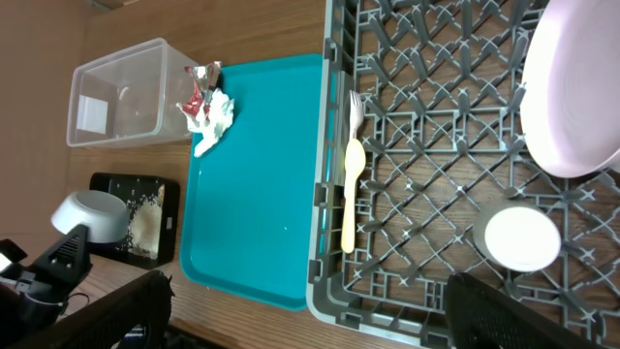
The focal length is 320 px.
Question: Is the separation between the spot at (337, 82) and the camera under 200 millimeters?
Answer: No

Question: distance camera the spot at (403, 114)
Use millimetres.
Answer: Approx. 436 millimeters

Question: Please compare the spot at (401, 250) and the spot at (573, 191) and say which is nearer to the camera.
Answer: The spot at (573, 191)

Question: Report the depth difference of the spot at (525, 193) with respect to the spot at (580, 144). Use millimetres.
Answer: Approx. 88 millimeters

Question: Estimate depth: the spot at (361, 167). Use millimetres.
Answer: Approx. 422 millimeters

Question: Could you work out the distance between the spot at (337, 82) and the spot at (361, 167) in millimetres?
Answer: Approx. 119 millimeters

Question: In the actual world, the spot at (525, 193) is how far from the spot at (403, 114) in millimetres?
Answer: Approx. 175 millimeters

